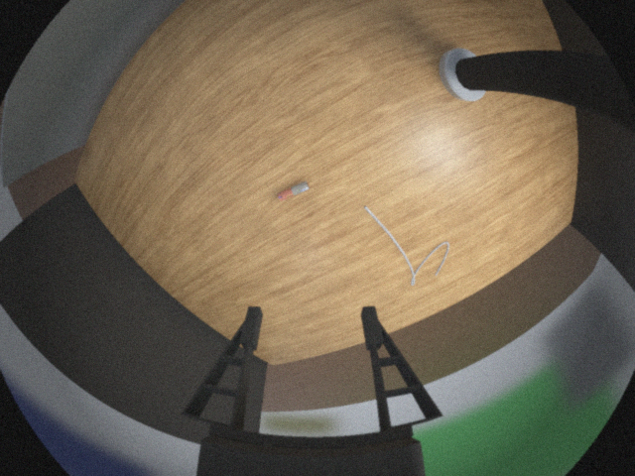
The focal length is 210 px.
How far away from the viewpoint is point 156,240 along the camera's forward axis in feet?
1.271

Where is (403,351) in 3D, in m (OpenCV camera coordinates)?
(0.981, 1.299, 2.069)

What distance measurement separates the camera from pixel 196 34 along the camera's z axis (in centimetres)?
18.0

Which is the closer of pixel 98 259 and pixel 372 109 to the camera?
pixel 372 109

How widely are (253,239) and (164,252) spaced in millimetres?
238

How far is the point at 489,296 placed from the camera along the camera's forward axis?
1.599m

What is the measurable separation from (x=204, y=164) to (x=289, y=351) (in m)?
0.600

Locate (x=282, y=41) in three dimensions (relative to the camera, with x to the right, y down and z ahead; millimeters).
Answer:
(-49, -273, 204)

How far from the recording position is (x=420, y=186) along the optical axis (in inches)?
12.90

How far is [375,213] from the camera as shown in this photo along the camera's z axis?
0.357 metres

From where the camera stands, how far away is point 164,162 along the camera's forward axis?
295 millimetres

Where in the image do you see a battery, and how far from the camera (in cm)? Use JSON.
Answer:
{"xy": [294, 190], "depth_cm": 32.0}

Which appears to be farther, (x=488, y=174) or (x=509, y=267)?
(x=509, y=267)

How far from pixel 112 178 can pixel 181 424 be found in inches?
24.34

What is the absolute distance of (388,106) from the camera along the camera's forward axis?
0.259 meters

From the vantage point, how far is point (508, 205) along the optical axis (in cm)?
33.8

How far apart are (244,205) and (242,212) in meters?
0.014

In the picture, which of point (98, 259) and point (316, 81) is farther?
point (98, 259)
